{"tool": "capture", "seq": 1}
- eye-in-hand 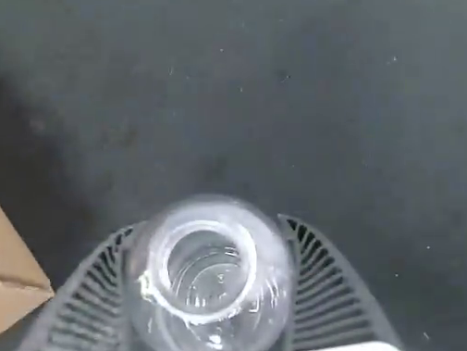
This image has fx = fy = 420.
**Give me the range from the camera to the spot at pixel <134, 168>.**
Approx. 0.192 m

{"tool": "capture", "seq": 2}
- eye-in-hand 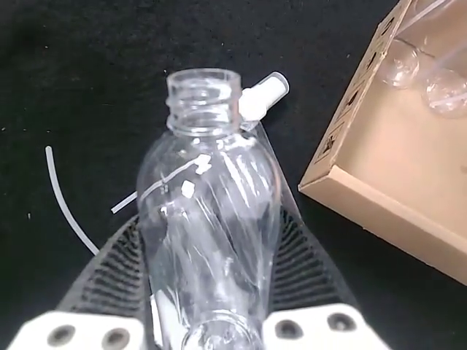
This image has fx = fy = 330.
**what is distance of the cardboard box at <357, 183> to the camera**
Approx. 0.158 m

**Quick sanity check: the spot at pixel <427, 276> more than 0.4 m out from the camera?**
No

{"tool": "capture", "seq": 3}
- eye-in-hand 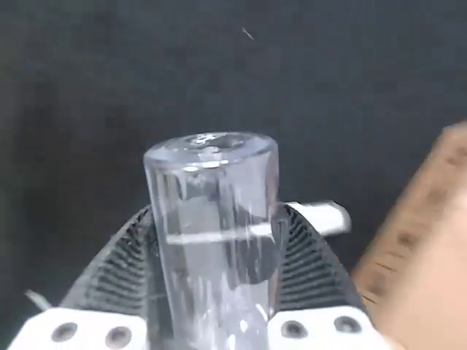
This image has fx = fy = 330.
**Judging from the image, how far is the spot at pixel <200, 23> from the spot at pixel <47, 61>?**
Approx. 0.106 m

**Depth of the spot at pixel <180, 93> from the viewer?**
Approx. 0.224 m

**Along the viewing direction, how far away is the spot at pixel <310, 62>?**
Approx. 0.225 m

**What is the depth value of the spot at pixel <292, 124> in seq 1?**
Approx. 0.203 m

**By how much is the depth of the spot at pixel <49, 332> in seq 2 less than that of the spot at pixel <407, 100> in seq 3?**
0.151 m

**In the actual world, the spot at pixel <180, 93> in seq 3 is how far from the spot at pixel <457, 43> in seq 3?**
Approx. 0.194 m

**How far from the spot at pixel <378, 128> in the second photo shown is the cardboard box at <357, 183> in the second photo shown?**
Approx. 0.086 m

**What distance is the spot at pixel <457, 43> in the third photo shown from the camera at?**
Approx. 0.228 m

